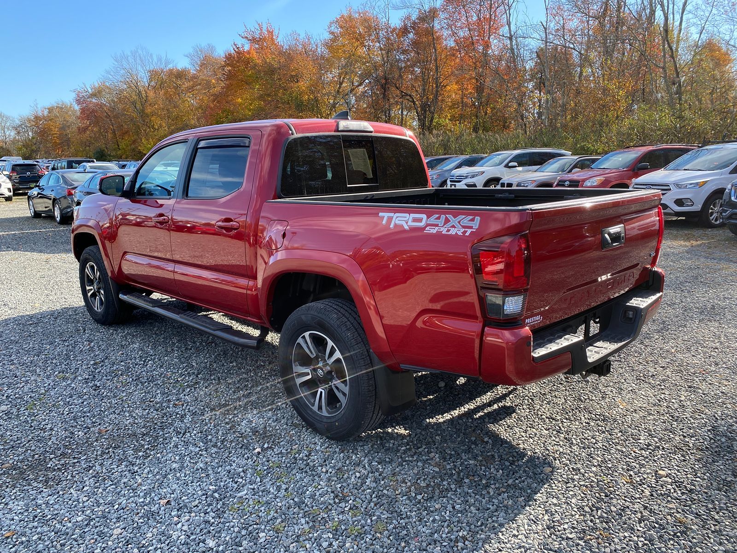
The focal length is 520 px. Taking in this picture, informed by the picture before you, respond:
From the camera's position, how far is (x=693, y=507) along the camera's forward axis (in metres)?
2.62

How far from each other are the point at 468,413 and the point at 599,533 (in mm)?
1269

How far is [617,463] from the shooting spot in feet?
9.89

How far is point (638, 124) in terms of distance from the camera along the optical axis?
20.3 metres

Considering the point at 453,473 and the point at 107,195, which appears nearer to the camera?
the point at 453,473

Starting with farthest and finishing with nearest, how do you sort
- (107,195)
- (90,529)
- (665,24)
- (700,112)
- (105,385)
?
(665,24) > (700,112) > (107,195) > (105,385) > (90,529)

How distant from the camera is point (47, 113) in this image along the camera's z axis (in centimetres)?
7556

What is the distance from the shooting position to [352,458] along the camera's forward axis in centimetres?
315

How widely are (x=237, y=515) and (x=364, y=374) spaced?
3.25 feet

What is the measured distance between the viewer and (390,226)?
2785 millimetres

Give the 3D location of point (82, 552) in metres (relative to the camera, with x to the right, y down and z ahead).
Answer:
(-1.34, 1.30, 2.44)

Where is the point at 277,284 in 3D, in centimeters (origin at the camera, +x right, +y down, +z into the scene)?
(-64, 6, 366)

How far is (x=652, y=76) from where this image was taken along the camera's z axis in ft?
89.1

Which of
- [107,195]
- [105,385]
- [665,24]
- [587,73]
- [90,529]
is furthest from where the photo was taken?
[587,73]

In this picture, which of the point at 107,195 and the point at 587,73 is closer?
the point at 107,195

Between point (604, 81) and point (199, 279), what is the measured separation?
90.9 feet

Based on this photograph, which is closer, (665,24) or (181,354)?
(181,354)

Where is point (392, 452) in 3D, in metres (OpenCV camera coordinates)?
(0.15, 1.08, 3.19)

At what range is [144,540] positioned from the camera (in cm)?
250

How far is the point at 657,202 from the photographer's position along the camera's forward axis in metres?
3.51

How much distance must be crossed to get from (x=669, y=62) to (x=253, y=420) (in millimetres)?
32180

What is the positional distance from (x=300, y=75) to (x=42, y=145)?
190 ft

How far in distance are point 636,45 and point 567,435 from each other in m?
30.8
